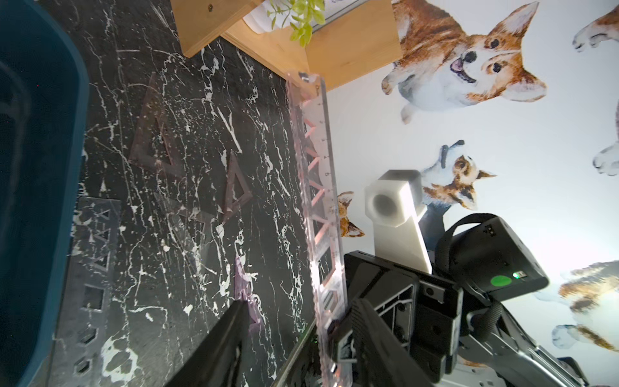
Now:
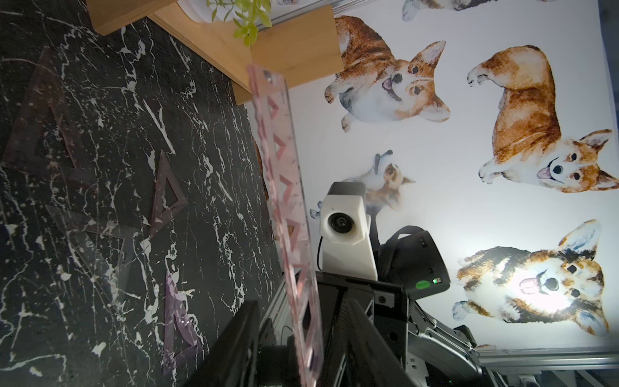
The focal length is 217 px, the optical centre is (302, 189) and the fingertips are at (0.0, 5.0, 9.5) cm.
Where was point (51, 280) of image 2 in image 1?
[157, 249]
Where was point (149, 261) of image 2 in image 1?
[222, 243]
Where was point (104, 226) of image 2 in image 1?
[191, 212]
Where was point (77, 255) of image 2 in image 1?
[173, 232]
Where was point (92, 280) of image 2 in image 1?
[183, 253]
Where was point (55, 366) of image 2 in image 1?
[161, 316]
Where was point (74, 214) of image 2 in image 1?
[171, 200]
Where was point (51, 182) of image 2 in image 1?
[157, 175]
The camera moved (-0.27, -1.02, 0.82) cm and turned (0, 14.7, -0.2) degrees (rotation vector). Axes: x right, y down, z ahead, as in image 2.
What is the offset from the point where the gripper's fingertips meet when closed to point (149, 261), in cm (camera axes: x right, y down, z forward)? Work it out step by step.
In image 1: (222, 243)
Lens distortion: small, but non-square pixels can throw off triangulation
Depth by eye ≈ 27.3 cm
Right of the camera ≈ -19.3 cm
Down from the camera ≈ 8.5 cm
Offset = (right, down, depth) - fingertips = (-19.3, 8.5, 27.3) - (0.0, 5.0, 9.5) = (-19.3, 3.5, 17.8) cm
Between the fingers? no
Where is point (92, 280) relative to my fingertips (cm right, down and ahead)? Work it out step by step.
In image 1: (183, 253)
Lens distortion: small
Corrected for the turn = (183, 253) rotated by (0, -14.7, 0.2) degrees = (96, 266)
Disparity in y = 266 - 280 = -14 px
Pixels from centre = 266 - 189 = 77 px
Depth = (focal length × move down - pixels from centre × move ahead) / disparity = (217 × (-1.02) - 77 × 0.82) / (-14) = (-221.34 - 63.14) / (-14) = -284.48 / (-14) = 20.3 cm
Right of the camera ≈ -19.7 cm
Down from the camera ≈ 8.0 cm
Offset = (right, down, depth) - fingertips = (-19.7, 8.0, 20.3) - (0.0, 5.0, 9.5) = (-19.7, 3.0, 10.8) cm
Between the fingers? no
